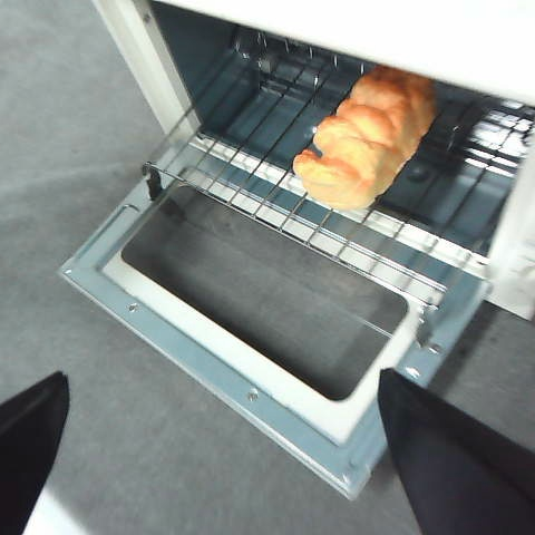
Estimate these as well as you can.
What is the depth gap between the gripper fingertips and the bread at (366, 142), along the approach direction only? Round it.
20 cm
How far is it from the fingertips to the oven? Round it.
29 cm
lateral delta fingertips to the bread at (366, 142)
Round it.
8 cm right
Vertical offset of the bread at (366, 142) w.r.t. gripper axis, tool frame. Round it.
3 cm up
